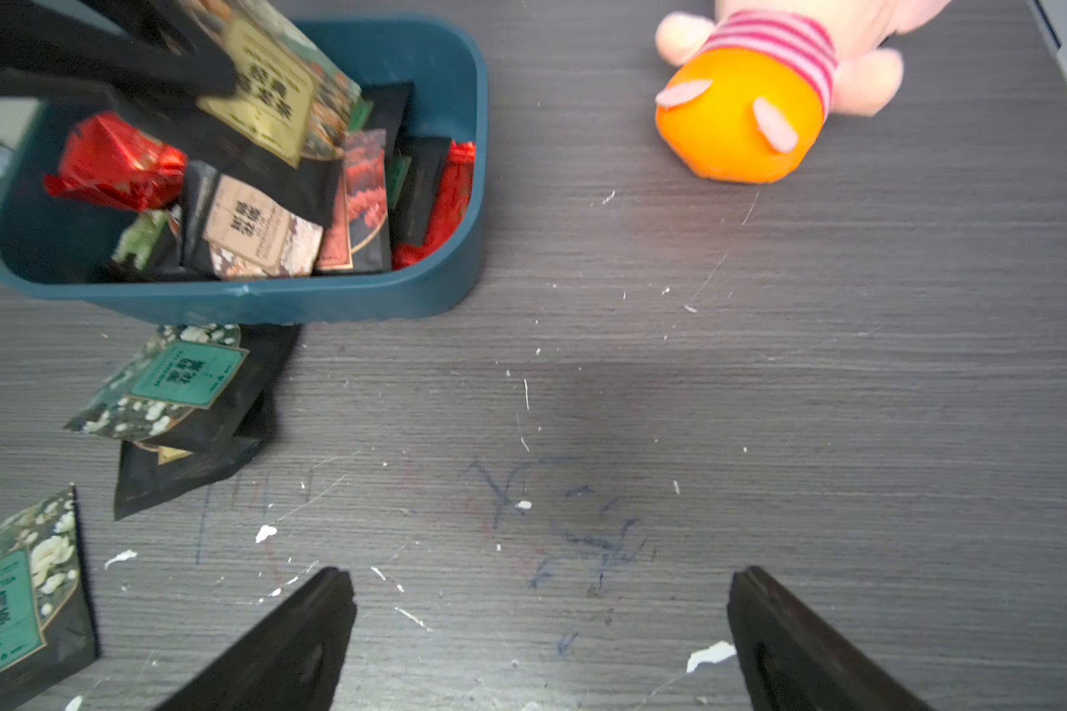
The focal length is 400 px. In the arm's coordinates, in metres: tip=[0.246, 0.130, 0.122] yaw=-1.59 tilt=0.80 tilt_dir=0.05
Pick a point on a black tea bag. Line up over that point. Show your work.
Black tea bag: at (160, 472)
Where the gripper would land: (569, 544)
Error right in the picture ≈ -0.203 m
Error up in the picture ≈ 0.030 m
Picture right, in the arm's axes = (cos(yaw), sin(yaw)) = (cos(-1.59), sin(-1.59)) = (-0.019, -1.000)
Picture up, in the arm's axes = (-sin(yaw), cos(yaw)) = (1.000, -0.019)
Move = error right · picture right + error up · picture up = -0.203 · (-0.019, -1.000) + 0.030 · (1.000, -0.019) = (0.034, 0.202) m
Target = tip + move = (0.246, 0.130) + (0.034, 0.202) = (0.280, 0.332) m
Length of the move = √(0.034² + 0.202²) = 0.205 m
Lined up to begin with (within 0.02 m)? 0.205 ≥ 0.02, so no
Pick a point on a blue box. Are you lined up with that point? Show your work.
Blue box: at (385, 294)
Where the gripper would land: (569, 544)
Error right in the picture ≈ -0.085 m
Error up in the picture ≈ 0.105 m
Picture right, in the arm's axes = (cos(yaw), sin(yaw)) = (cos(-1.59), sin(-1.59)) = (-0.019, -1.000)
Picture up, in the arm's axes = (-sin(yaw), cos(yaw)) = (1.000, -0.019)
Move = error right · picture right + error up · picture up = -0.085 · (-0.019, -1.000) + 0.105 · (1.000, -0.019) = (0.107, 0.083) m
Target = tip + move = (0.246, 0.130) + (0.107, 0.083) = (0.353, 0.213) m
Length of the move = √(0.107² + 0.083²) = 0.135 m
Lined up (within 0.02 m)? 0.135 ≥ 0.02, so no
